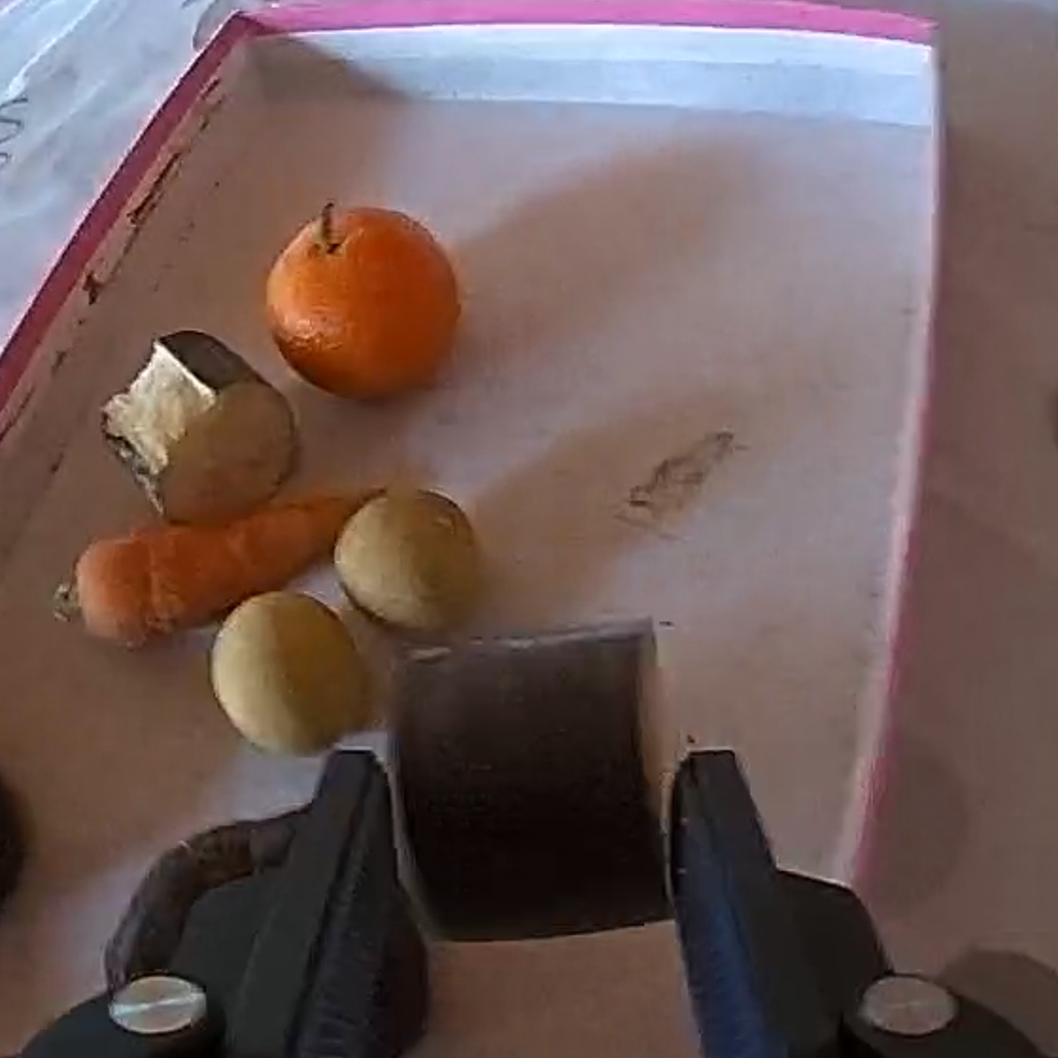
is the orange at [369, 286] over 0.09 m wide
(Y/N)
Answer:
N.
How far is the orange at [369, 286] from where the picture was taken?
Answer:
Approx. 0.222 m.
